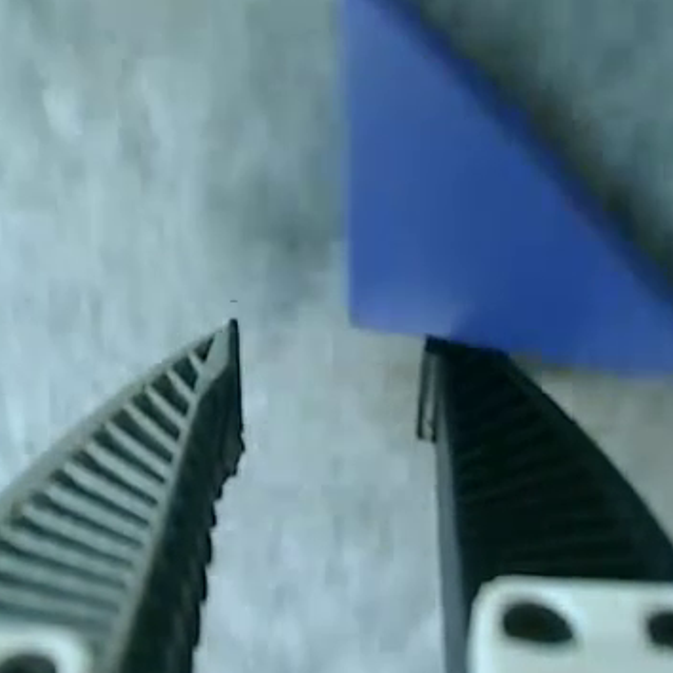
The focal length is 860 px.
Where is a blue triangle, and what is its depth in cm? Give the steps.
Position in the image: (483, 246)
Edges: (366, 326), (556, 156)
Span in the image = √((556 - 366)² + (326 - 156)²) = 255 px
Real span ≈ 3.8 cm
Depth = focal length × real span / span in the image = 860 × 3.8 / 255 = 12.8 cm
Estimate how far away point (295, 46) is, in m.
0.129
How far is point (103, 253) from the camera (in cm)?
16.1
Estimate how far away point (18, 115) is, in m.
0.155
